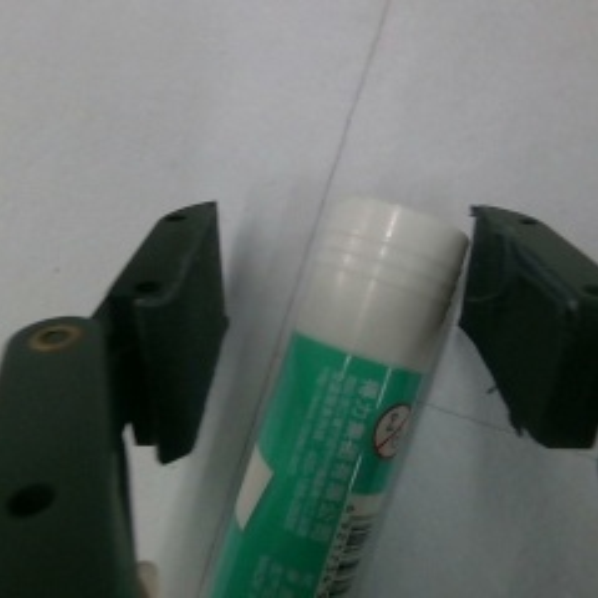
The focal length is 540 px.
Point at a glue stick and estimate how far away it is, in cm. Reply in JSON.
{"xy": [355, 374], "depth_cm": 8.9}
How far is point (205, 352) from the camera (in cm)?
8.8
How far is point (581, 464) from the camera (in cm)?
11.0
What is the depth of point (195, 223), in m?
0.09
